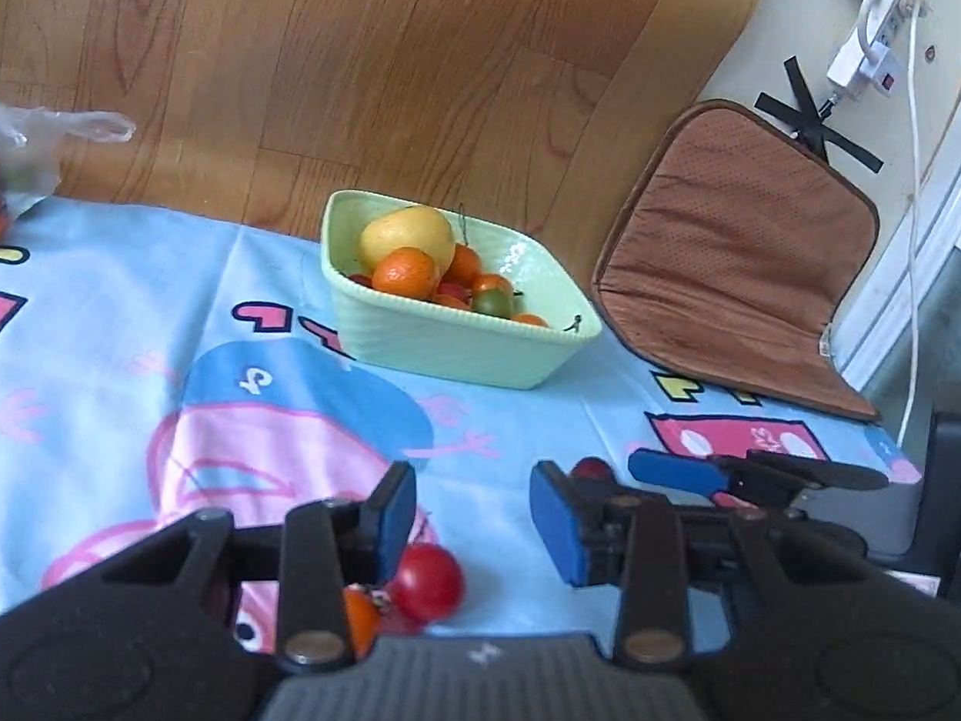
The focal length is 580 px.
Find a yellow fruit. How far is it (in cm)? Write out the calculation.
Pixel: (420, 228)
Endpoints: (360, 236), (455, 243)
Size in the image = √((455 - 360)² + (243 - 236)²) = 95 px
True size ≈ 6.5 cm
Depth = focal length × true size / size in the image = 580 × 6.5 / 95 = 39.7 cm
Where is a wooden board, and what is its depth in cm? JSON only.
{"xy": [479, 12], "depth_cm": 39.3}
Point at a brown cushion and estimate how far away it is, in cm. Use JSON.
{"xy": [740, 242], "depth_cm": 56.9}
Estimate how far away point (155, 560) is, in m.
0.075
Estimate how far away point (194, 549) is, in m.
0.079
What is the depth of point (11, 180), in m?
0.282
